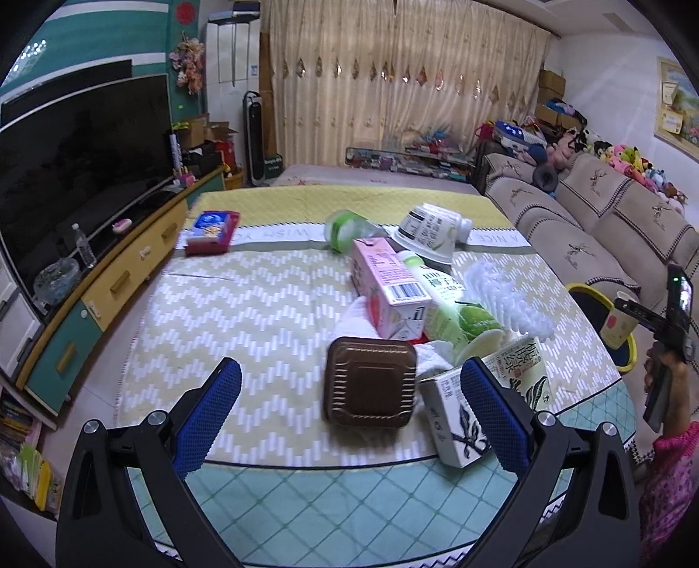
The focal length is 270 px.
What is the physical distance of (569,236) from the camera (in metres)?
1.068

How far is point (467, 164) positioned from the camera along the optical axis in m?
2.288

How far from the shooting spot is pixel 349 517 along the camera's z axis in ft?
0.456

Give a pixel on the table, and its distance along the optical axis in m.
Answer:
(271, 306), 0.288 m

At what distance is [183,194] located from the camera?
1.470 meters

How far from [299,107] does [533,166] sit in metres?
2.339

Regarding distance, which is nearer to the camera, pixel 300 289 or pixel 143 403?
pixel 143 403

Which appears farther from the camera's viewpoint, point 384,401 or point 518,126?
point 518,126

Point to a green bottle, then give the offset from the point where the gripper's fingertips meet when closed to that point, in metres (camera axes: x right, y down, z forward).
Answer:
[454,306], offset (0.095, -0.019, 0.095)

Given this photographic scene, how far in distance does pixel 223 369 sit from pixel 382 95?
3.009 m

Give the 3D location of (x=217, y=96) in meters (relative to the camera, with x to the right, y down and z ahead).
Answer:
(-1.187, -1.744, 1.770)

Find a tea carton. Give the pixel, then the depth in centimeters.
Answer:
(454, 419), 16.2 centimeters

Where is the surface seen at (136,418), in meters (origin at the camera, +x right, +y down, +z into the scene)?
(-0.195, 0.120, 0.168)

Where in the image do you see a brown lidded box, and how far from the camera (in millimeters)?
(370, 386), 174 millimeters

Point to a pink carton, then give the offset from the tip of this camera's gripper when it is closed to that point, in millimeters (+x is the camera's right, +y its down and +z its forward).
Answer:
[387,288], offset (34, -35, 100)

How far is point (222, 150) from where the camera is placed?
1918 millimetres

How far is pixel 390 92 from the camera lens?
2.231m

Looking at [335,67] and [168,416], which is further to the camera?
[335,67]

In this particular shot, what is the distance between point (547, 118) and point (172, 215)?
323.9cm

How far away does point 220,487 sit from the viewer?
14.5 centimetres

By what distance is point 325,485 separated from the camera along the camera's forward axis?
158 mm

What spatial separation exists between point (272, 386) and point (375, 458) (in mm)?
106
